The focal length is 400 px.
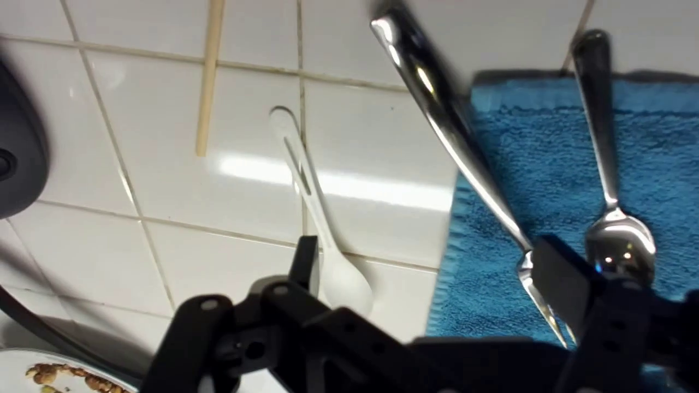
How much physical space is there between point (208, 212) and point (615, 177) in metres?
0.217

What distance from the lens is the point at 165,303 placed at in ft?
1.058

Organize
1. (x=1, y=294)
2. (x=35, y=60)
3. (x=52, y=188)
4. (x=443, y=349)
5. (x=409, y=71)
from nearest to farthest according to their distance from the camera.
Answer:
(x=443, y=349) → (x=409, y=71) → (x=35, y=60) → (x=52, y=188) → (x=1, y=294)

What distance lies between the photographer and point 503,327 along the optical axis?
10.01 inches

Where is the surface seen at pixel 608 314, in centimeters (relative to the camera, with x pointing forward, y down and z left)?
(9.6, 2.7, -6.1)

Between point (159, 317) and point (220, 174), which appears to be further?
point (159, 317)

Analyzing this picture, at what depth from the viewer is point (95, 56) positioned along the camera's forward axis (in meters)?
0.195

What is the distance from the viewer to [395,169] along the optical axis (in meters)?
0.203

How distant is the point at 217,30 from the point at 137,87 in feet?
0.191

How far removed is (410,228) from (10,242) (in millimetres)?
309

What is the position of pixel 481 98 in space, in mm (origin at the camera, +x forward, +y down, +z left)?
(170, -43, -55)

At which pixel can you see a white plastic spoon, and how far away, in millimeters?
(308, 188), 221 millimeters

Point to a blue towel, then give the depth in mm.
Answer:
(546, 153), 178 mm

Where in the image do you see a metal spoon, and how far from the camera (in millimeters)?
(620, 240), 194 millimeters

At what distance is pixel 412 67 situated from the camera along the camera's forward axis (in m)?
0.164

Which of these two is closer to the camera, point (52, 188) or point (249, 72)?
point (249, 72)

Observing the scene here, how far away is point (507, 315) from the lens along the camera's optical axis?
24.9cm

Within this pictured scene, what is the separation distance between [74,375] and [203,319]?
0.397 m

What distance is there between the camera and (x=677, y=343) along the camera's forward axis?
0.112 metres

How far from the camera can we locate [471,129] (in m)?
0.178
